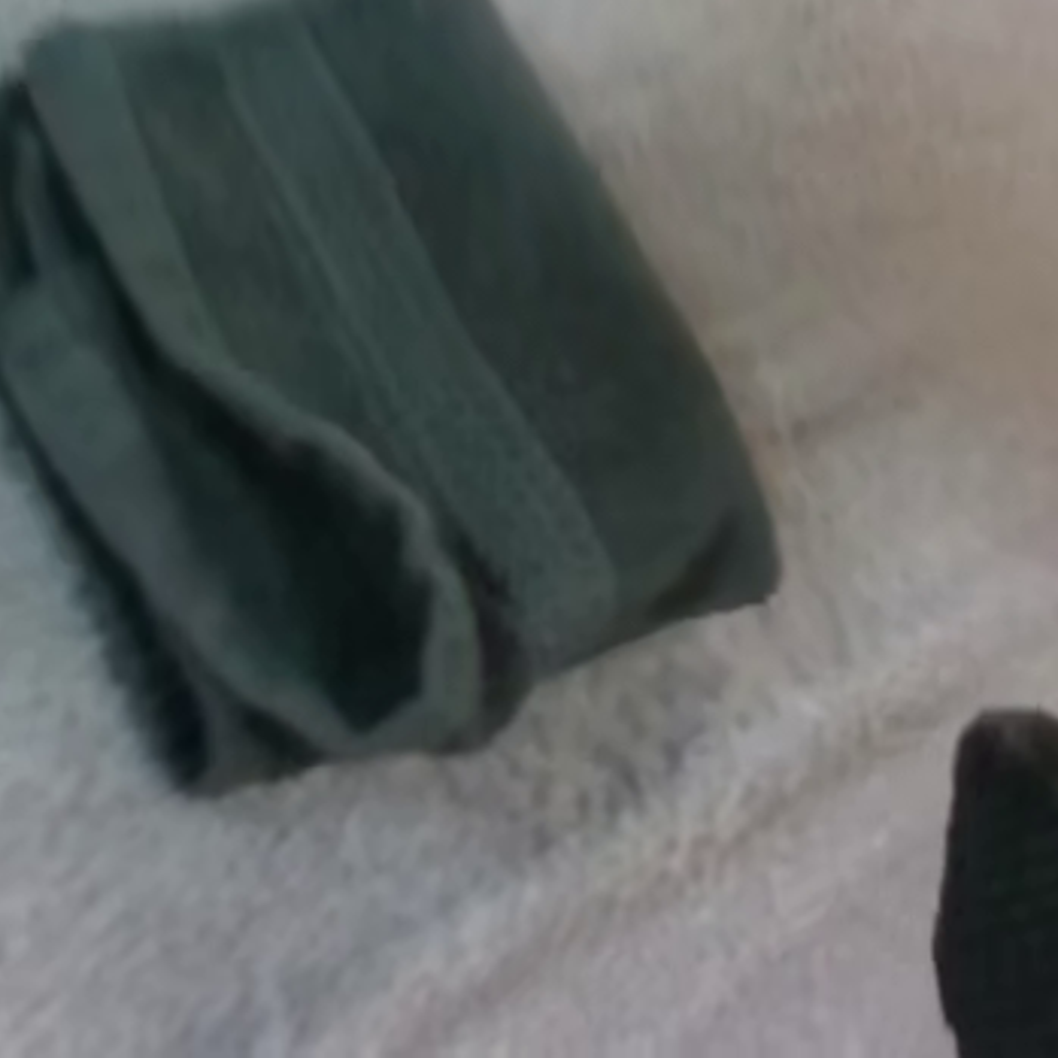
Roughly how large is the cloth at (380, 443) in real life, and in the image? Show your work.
Real size ~ 15.8 cm
Edges: (179, 18), (508, 714)
Apparent size = sqrt((508 - 179)**2 + (714 - 18)**2) = 770 px
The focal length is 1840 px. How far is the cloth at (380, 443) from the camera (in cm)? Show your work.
Depth = focal length * real size / apparent size = 1840 * 15.8 / 770 = 37.8 cm
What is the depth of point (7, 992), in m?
0.30
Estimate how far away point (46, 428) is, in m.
0.34
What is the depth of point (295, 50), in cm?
40.0
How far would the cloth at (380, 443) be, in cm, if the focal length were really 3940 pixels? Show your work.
Depth = focal length * real size / apparent size = 3940 * 15.8 / 770 = 80.8 cm
